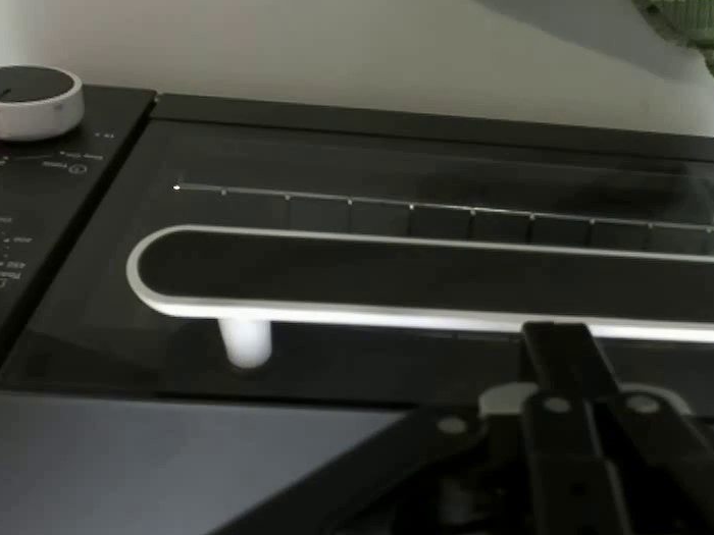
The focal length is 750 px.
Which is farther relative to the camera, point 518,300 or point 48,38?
point 48,38

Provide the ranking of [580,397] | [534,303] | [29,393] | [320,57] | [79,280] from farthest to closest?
[320,57] → [79,280] → [29,393] → [534,303] → [580,397]

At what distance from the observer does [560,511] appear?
90mm

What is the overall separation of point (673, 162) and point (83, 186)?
9.36 inches

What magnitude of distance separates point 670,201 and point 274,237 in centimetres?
18.3

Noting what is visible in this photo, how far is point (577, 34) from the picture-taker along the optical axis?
0.339m

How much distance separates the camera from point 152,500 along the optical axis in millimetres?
214

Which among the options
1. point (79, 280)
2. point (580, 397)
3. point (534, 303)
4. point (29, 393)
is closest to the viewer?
point (580, 397)

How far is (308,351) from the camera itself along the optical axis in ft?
0.701

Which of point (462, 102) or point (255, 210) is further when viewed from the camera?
point (462, 102)

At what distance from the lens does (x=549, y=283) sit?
177 millimetres

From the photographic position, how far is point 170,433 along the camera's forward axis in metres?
0.202

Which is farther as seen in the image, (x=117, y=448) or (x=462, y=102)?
(x=462, y=102)

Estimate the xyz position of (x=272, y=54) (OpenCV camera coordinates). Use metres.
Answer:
(-0.038, -0.098, 0.352)

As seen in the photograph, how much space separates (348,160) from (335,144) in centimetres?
1.3

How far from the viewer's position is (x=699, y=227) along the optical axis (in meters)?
0.280

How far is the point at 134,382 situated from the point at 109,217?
0.282ft

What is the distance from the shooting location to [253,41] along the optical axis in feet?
1.145

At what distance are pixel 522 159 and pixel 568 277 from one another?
145 mm

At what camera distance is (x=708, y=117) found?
35.4cm

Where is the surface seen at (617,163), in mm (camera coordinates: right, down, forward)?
(112, -45, 315)

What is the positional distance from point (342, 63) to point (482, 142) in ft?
0.256

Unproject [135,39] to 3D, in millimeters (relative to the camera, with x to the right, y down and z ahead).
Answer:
(-99, -103, 352)
